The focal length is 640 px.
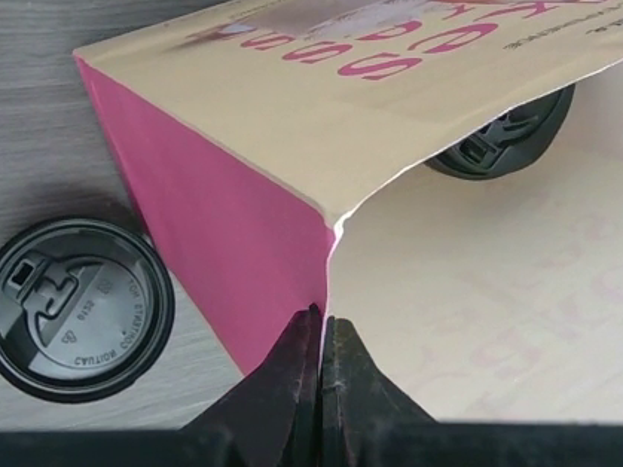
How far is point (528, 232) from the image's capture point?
30.9cm

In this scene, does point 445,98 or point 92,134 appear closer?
point 445,98

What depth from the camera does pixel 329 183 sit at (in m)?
0.114

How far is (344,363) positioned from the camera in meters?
0.109

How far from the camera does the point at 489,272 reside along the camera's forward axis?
0.285m

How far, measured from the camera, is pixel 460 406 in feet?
0.717

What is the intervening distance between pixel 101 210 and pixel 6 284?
6.7 cm

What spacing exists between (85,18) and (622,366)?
0.974 feet

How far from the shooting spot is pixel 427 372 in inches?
9.13

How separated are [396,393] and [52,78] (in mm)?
297

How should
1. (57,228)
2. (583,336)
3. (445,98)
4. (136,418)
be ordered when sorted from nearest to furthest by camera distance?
(445,98), (583,336), (57,228), (136,418)

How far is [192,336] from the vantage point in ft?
1.312

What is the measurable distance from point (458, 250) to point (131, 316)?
0.172 meters

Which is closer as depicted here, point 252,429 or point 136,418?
point 252,429

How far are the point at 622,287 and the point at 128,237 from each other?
0.236 meters

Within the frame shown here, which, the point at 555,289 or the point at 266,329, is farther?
the point at 555,289

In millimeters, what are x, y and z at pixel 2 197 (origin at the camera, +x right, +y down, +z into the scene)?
(-160, -19, 337)

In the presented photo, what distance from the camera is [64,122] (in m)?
0.340

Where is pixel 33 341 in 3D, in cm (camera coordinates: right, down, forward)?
(-13.8, 5.4, 32.0)

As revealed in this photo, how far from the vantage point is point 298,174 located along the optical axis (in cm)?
12.0

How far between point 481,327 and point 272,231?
0.490ft

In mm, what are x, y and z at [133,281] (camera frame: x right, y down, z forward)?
(-93, 25, 338)

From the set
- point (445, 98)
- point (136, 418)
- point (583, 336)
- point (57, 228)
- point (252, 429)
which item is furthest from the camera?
point (136, 418)
